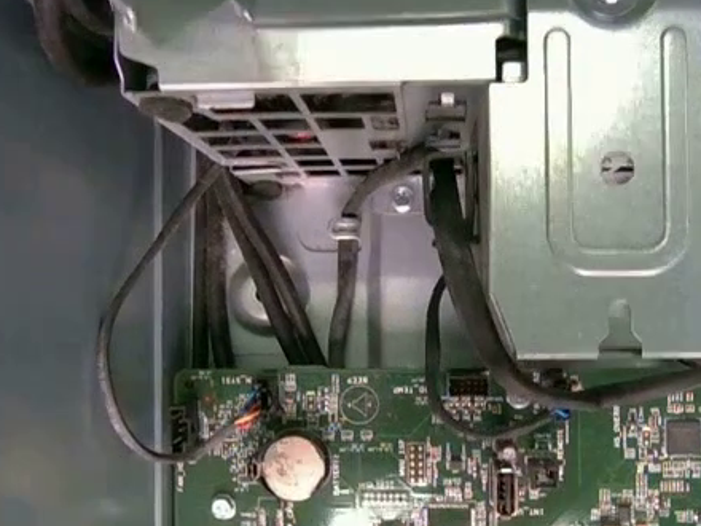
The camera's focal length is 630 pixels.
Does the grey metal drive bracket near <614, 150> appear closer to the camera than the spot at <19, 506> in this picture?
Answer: Yep.
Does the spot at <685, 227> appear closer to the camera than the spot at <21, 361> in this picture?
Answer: Yep.
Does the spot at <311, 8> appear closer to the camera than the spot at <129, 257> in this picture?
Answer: Yep.
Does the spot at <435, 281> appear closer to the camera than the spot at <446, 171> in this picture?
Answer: Nope.
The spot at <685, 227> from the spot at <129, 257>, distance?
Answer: Measured point to point, the spot at <685, 227> and the spot at <129, 257> are 14.4 centimetres apart.
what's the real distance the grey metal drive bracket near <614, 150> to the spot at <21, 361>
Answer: The segment joining the grey metal drive bracket near <614, 150> and the spot at <21, 361> has a length of 12.9 centimetres.
